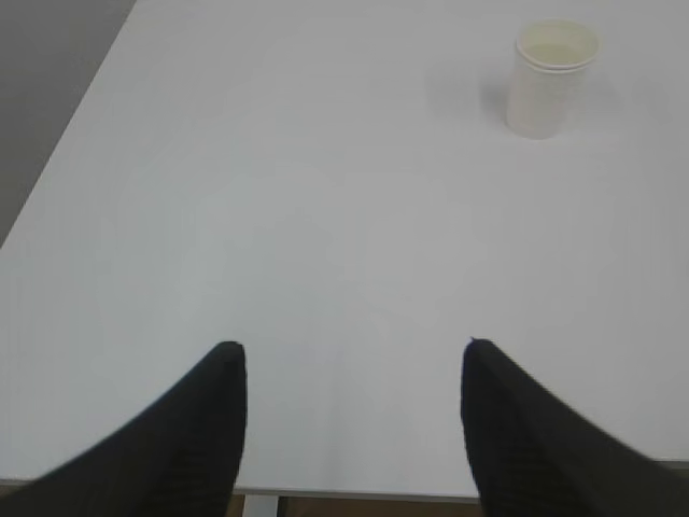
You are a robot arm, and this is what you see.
Q: If I'm looking through this camera, how far away is the surface at (347,329)?
A: 379 mm
Q: Estimate the camera's range to the surface at (143,59).
A: 598 mm
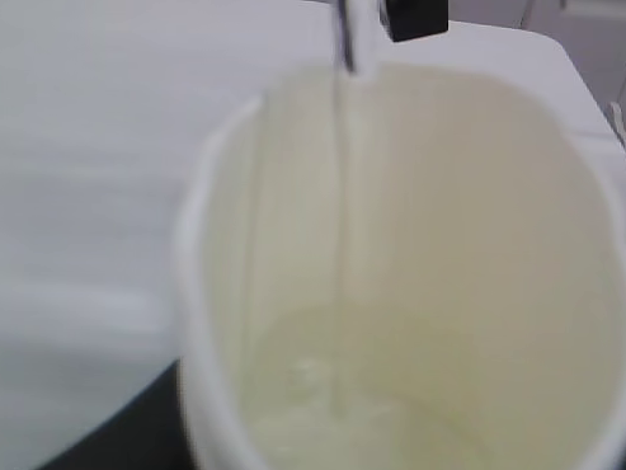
Q: If I'm looking through this camera, how far away is the surface at (69,12)?
A: 415 mm
Q: Estimate the camera's range to the surface at (62,323).
A: 198 mm
